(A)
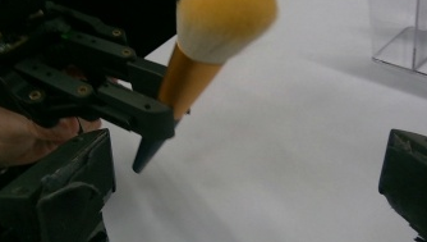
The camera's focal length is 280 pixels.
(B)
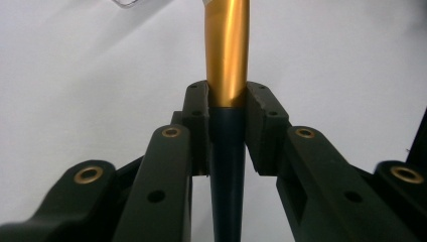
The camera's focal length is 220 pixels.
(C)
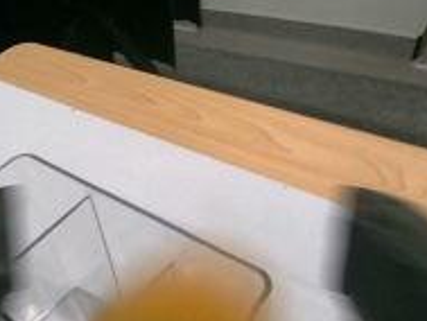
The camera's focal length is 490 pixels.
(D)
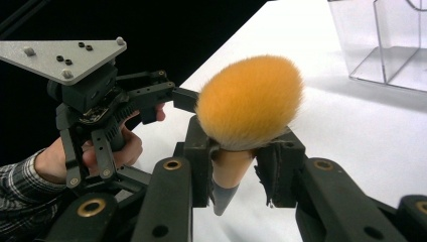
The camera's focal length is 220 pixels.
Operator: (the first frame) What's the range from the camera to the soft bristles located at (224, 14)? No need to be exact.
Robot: Approximately 0.09 m.
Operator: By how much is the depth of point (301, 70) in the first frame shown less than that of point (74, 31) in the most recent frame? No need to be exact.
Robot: 0.45 m.
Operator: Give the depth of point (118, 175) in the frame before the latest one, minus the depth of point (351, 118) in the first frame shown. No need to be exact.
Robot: 0.11 m.
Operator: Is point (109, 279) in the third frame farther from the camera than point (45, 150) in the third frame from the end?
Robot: Yes.
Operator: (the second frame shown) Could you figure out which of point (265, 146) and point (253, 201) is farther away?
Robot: Point (253, 201).
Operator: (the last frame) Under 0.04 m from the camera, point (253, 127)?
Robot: No.
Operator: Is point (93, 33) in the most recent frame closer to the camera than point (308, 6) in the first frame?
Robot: No.
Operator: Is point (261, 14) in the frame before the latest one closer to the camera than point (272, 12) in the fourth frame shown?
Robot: No.
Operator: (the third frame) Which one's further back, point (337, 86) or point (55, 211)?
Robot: Point (337, 86).
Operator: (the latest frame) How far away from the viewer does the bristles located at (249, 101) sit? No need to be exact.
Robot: Approximately 0.06 m.
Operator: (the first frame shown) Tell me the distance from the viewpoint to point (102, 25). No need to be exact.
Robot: Approximately 0.19 m.
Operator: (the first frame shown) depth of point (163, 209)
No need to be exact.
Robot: Approximately 0.27 m.
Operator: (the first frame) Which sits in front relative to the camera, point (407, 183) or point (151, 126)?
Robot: Point (407, 183).
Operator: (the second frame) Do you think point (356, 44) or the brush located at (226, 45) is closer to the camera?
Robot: The brush located at (226, 45).
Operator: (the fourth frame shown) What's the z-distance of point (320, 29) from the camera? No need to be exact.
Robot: Approximately 0.35 m.
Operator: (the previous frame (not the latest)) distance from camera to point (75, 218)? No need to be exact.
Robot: Approximately 0.20 m.
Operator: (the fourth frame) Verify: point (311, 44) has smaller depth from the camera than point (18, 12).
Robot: Yes.
